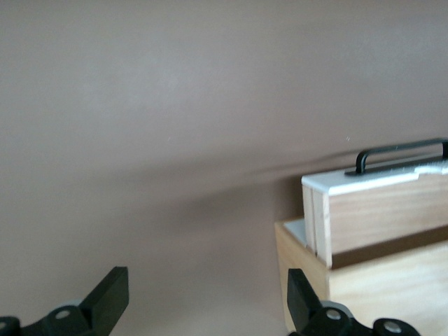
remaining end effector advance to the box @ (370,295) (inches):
8
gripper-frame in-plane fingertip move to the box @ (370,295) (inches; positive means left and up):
-9, -5
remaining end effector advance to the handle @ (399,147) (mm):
261
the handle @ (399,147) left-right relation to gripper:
right
